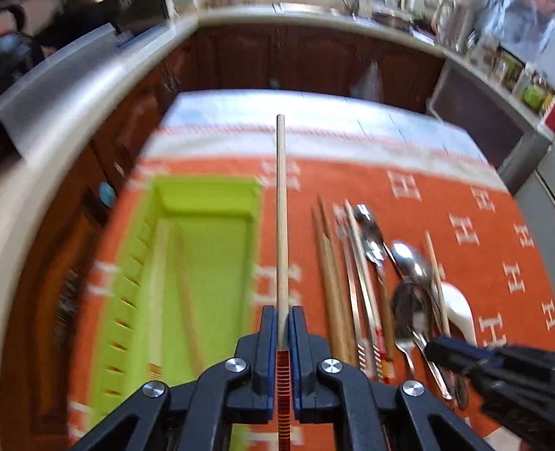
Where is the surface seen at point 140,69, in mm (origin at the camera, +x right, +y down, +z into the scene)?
(-279, -331, 423)

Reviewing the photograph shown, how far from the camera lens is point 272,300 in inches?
9.17

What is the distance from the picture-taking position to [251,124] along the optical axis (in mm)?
406

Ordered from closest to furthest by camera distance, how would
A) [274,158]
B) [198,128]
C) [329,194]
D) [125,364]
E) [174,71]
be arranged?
[125,364] → [329,194] → [274,158] → [198,128] → [174,71]

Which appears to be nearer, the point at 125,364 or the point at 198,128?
the point at 125,364

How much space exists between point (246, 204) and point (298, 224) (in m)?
0.061

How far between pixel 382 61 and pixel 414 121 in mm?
705

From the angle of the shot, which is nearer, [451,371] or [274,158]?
[451,371]

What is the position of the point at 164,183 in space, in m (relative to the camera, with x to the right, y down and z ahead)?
(-0.119, -0.047, 0.259)

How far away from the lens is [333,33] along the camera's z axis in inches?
33.74

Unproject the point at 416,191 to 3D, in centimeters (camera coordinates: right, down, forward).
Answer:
(19.8, -5.2, 33.8)

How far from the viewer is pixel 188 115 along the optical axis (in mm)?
425

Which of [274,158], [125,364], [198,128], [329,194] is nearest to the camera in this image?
[125,364]

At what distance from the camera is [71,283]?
282 mm

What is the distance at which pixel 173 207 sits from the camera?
0.281 metres

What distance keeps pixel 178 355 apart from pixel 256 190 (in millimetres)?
171

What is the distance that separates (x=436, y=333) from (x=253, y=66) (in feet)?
3.683

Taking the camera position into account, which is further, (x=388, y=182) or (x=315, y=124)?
(x=315, y=124)

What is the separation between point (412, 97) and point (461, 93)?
0.290 metres

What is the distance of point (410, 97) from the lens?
1.065 m

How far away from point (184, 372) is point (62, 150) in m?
0.296

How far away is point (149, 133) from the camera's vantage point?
55.8 cm

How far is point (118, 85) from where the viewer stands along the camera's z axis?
349 millimetres
